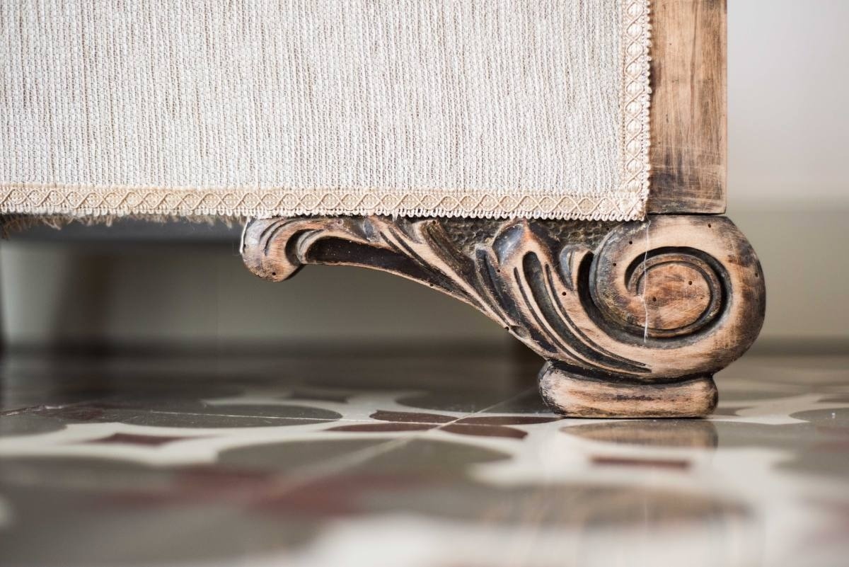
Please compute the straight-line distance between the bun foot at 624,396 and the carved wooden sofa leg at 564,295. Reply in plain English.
It's about 4.9 cm.
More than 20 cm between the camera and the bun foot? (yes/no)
Yes
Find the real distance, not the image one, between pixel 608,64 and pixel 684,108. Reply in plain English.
roughly 3.6 cm
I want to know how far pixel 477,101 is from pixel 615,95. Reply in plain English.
Approximately 5.7 cm.
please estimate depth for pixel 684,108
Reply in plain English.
Close to 42.4 cm.
